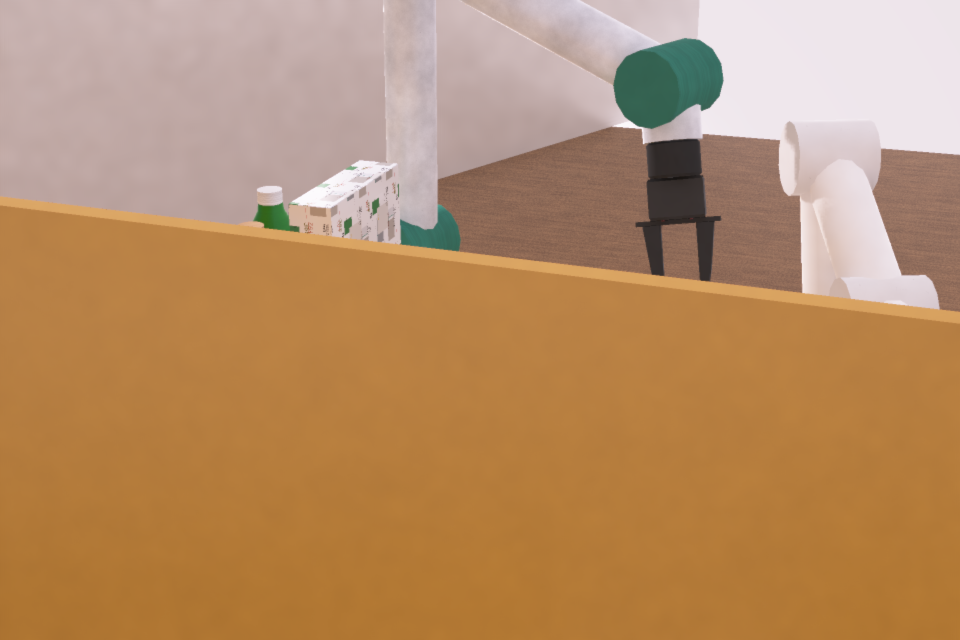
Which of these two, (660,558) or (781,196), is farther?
(781,196)

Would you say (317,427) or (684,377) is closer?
(684,377)

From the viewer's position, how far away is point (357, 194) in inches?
58.99

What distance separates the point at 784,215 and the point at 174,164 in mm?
2219

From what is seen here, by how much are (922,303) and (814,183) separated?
19.6 centimetres

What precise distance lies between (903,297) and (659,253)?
307 millimetres

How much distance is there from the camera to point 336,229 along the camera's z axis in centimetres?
145.6

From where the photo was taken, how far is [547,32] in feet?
5.15

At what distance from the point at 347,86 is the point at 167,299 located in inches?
154.33

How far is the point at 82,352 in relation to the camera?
1.05 m

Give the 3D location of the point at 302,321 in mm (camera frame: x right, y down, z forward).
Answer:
(-132, 1, 963)

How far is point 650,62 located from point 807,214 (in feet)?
0.83

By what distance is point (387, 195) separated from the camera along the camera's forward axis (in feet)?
5.19

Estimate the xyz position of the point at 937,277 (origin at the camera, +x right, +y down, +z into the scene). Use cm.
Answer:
(148.9, -13.8, 420.8)

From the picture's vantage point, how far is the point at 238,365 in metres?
1.00

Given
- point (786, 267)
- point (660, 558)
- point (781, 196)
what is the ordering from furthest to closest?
point (781, 196), point (786, 267), point (660, 558)

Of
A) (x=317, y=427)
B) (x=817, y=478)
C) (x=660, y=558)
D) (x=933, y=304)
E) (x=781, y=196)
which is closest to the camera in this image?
(x=817, y=478)

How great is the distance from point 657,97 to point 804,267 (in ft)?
0.86

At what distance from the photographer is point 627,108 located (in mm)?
1536

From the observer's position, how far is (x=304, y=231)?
1.46m

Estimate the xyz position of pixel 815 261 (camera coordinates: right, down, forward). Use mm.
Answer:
(385, -67, 1485)

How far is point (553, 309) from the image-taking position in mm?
883

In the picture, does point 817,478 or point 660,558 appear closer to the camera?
point 817,478
